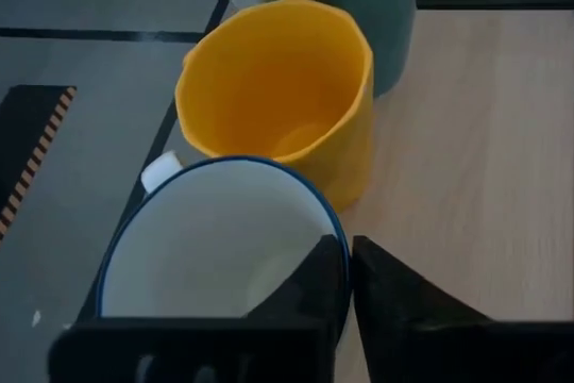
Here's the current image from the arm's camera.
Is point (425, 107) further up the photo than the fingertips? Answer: yes
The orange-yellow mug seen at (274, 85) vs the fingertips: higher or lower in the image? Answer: higher
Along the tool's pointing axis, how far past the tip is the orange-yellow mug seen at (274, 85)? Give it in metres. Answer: 0.103
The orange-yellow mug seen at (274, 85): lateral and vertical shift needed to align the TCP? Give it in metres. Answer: 0.034 left / 0.047 up
